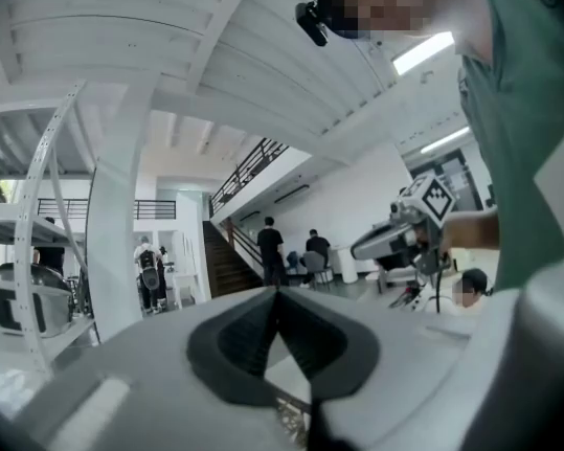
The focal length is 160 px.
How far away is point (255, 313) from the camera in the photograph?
0.275 feet

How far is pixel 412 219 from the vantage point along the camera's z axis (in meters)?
0.212

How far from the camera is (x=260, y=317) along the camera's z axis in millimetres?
87

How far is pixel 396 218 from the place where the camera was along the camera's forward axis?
249 millimetres

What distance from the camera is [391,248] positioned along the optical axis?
217 millimetres

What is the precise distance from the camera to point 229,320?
2.68 inches

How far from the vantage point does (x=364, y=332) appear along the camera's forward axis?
0.188 feet

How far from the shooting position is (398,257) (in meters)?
0.235

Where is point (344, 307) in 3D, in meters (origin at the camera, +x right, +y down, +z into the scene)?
(0.034, 0.044, 0.078)

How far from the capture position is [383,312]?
0.066m

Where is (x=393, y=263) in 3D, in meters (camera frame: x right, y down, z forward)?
(0.194, 0.067, 0.245)

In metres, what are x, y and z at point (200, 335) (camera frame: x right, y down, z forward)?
(-0.034, 0.047, 0.056)

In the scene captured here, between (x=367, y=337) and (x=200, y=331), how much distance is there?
70 millimetres
